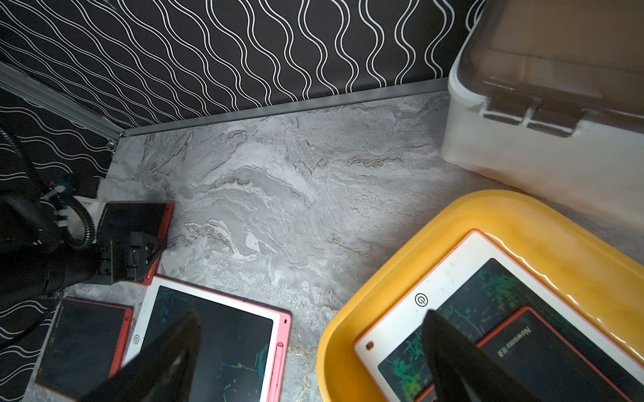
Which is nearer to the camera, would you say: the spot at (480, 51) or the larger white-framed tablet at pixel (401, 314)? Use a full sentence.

Of the spot at (480, 51) and the larger white-framed tablet at pixel (401, 314), the camera is closer to the spot at (480, 51).

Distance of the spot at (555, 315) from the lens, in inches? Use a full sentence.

The camera is separated from the spot at (555, 315) by 8.5 in.

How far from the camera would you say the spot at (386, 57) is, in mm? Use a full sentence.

The z-distance from the camera to the spot at (386, 57) is 333 mm.

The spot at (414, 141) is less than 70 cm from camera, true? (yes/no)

yes

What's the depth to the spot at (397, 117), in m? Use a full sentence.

In this image, the depth of the spot at (397, 117) is roughly 0.341 m.

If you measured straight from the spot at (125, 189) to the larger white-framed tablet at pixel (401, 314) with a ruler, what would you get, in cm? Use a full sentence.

From the spot at (125, 189) to the larger white-framed tablet at pixel (401, 314) it is 60.6 cm.

